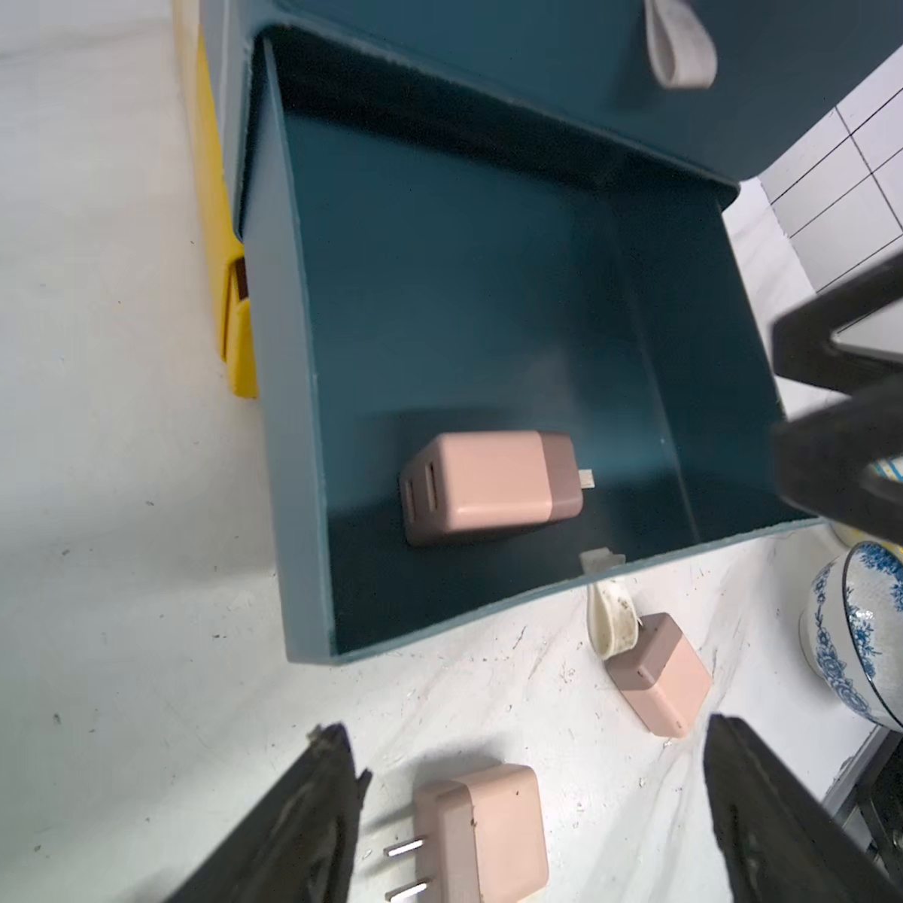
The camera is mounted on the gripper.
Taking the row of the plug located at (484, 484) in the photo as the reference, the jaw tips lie below it.
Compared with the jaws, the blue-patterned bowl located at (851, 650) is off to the right.
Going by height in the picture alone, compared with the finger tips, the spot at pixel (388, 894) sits lower.
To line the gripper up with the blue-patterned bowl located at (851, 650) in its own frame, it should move 21.1cm right and 16.1cm down.
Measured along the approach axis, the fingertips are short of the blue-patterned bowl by 17.0cm.
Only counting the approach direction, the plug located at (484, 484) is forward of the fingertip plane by 5.2cm.
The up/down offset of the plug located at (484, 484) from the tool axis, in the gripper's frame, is 2.1cm up.
